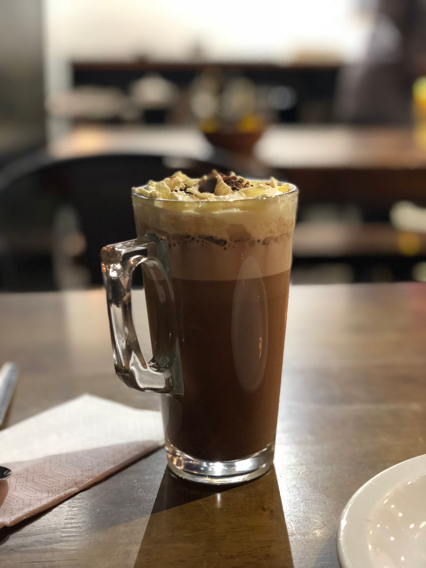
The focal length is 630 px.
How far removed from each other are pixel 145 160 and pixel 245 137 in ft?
3.33

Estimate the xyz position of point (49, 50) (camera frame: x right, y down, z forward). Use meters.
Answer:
(-1.30, -1.85, 4.97)

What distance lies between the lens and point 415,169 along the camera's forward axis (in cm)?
246

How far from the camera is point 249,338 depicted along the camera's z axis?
528mm

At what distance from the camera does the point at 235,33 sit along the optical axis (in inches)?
215

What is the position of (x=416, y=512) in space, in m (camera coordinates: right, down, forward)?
(0.14, 0.16, 0.44)

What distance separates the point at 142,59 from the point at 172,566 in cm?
524

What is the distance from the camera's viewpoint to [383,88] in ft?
16.5

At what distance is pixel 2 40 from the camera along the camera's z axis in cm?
310

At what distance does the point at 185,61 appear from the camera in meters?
5.18

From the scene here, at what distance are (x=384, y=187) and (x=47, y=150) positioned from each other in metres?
1.45

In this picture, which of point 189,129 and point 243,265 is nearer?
point 243,265

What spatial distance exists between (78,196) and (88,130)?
72.8 inches

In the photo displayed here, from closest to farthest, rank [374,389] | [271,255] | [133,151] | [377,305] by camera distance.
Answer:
[271,255] < [374,389] < [377,305] < [133,151]

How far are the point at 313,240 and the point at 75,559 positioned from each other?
3.04 metres

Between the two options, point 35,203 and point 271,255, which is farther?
point 35,203

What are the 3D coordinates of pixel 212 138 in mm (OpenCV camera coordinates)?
(-1, -585, 2531)

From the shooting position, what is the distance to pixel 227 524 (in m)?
0.47

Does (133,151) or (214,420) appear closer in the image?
(214,420)

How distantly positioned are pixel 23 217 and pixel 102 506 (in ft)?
10.2

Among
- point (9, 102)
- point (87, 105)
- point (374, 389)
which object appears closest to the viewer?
point (374, 389)

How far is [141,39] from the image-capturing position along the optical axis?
556 centimetres

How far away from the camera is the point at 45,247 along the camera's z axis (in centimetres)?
295
